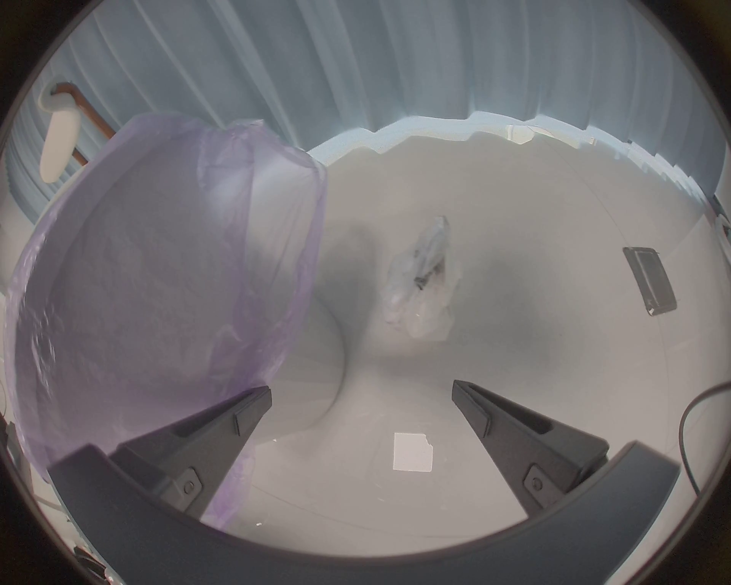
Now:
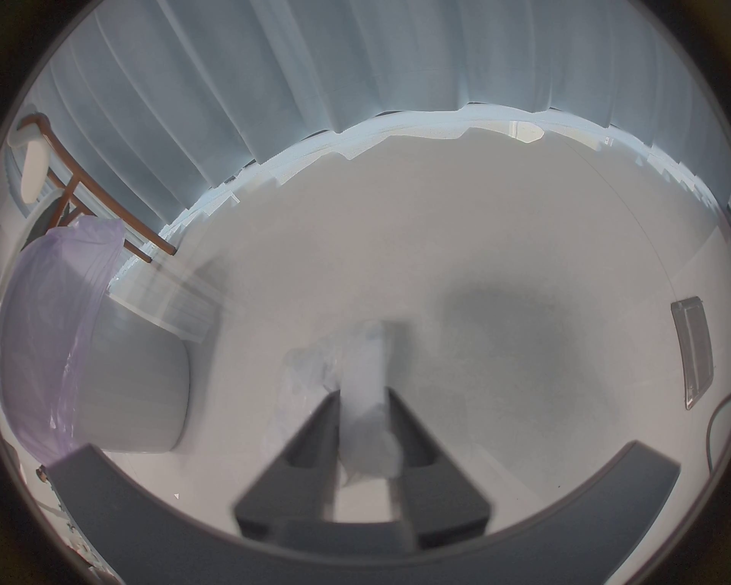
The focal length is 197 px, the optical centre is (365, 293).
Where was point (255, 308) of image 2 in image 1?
[340, 248]
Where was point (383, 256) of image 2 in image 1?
[431, 213]
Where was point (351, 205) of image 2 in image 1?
[399, 184]
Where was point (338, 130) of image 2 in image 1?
[373, 130]
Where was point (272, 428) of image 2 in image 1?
[376, 314]
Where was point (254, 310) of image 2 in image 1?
[340, 249]
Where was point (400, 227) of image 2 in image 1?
[438, 198]
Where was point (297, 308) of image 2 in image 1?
[379, 243]
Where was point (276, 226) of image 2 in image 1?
[340, 197]
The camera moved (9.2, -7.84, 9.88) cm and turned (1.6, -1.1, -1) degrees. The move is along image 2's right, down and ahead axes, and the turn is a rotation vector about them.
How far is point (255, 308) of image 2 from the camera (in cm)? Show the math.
Match in image 1: (340, 248)
Lens distortion: too large to triangulate
Depth ~ 20.4 cm
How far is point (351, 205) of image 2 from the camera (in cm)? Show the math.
Match in image 1: (399, 184)
Lens distortion: too large to triangulate
Depth ~ 24.2 cm
